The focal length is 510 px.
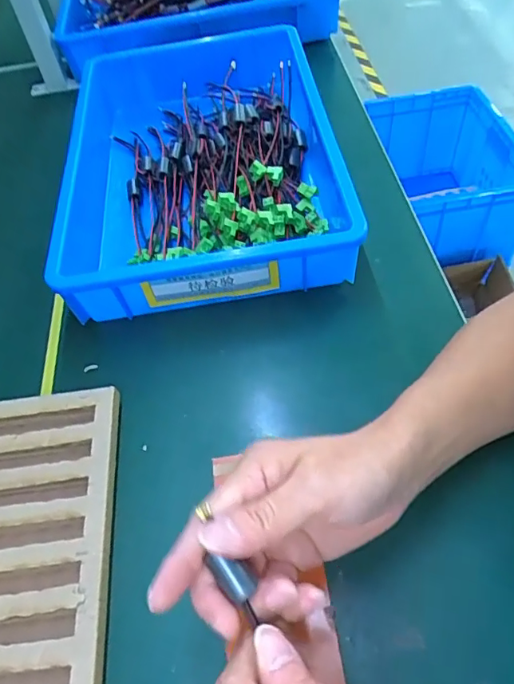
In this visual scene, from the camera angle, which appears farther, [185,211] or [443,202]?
[443,202]

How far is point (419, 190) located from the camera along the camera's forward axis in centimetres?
138.3

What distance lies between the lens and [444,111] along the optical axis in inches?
46.54

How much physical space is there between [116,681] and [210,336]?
283mm

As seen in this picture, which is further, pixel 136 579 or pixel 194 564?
pixel 136 579

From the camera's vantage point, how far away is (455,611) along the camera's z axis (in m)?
0.348

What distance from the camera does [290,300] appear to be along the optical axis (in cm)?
51.2

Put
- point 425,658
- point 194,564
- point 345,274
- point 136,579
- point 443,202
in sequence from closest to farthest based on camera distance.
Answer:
1. point 194,564
2. point 425,658
3. point 136,579
4. point 345,274
5. point 443,202

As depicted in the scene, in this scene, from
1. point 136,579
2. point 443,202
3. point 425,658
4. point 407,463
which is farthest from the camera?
point 443,202

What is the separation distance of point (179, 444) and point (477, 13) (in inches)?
103.04

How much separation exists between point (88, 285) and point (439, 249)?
80.1cm

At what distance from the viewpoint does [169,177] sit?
1.969 ft

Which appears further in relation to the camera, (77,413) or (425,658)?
(77,413)

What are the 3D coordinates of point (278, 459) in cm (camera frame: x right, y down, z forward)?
(1.2, 6.5, 28.2)

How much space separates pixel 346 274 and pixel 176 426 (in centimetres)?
21.4

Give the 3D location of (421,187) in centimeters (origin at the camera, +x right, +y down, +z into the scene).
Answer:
(44.2, -41.6, 137.7)

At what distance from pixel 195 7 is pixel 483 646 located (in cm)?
87.6

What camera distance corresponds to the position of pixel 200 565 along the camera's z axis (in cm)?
26.5

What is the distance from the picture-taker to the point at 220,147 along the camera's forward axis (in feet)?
1.984

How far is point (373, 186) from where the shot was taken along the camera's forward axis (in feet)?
2.061

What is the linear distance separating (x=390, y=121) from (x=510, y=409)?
102.7cm

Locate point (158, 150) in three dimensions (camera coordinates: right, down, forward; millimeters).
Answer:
(-128, -249, 664)

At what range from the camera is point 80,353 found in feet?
1.637
